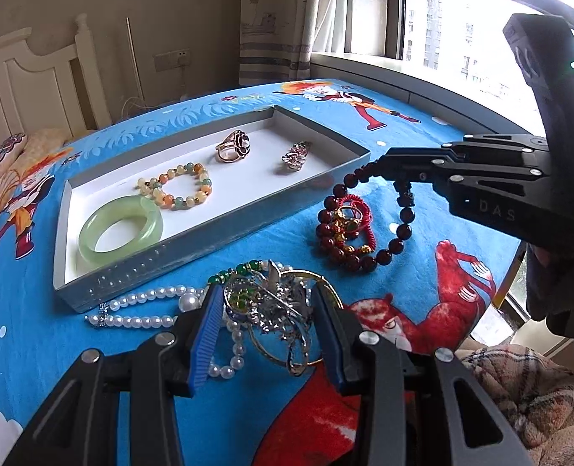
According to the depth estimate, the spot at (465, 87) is 51 cm from the camera.
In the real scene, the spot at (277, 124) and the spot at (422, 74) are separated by 48 cm, point to point.
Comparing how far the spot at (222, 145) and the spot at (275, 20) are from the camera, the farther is the spot at (275, 20).
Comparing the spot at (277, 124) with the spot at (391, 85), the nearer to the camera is the spot at (277, 124).
